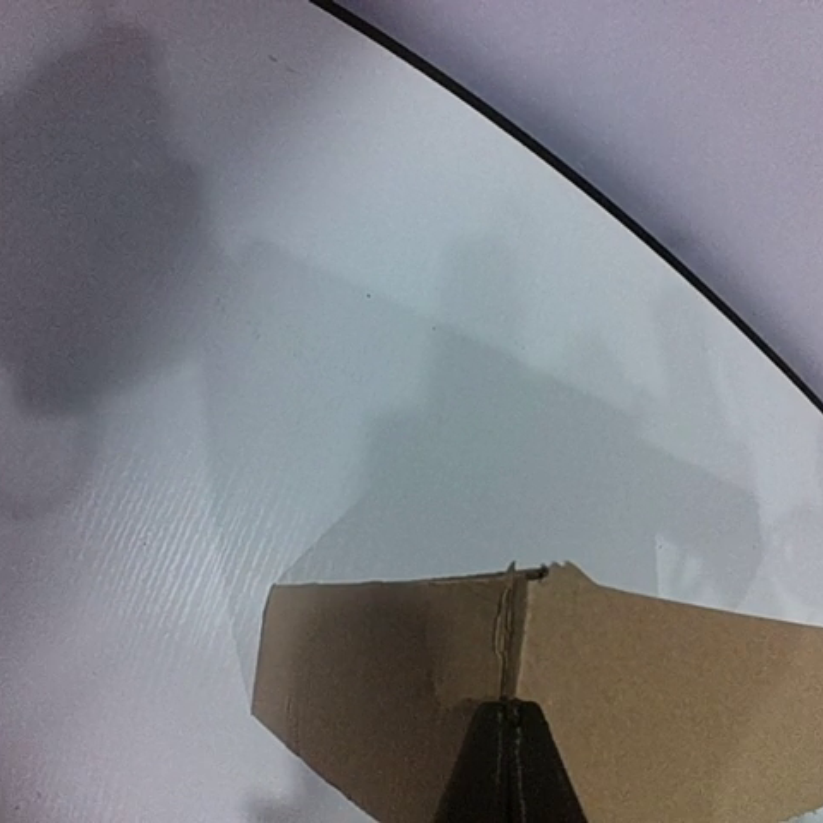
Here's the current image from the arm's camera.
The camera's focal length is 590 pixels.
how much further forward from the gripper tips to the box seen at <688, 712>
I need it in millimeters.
18 mm.
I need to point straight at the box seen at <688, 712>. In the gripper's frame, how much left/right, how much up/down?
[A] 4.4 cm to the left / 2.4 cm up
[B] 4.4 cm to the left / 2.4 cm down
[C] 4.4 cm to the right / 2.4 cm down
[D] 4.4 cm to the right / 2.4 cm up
[C] 4.4 cm to the right / 2.4 cm down
